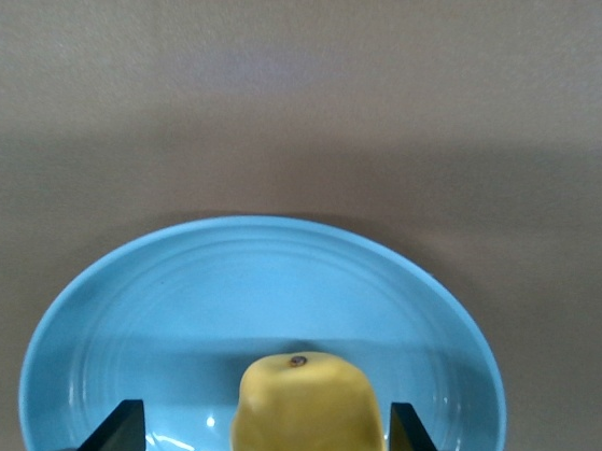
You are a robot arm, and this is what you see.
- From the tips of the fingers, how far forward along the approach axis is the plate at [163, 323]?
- 1.4 centimeters.
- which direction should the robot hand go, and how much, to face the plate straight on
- Left: 4.6 centimeters, up: 3.2 centimeters.
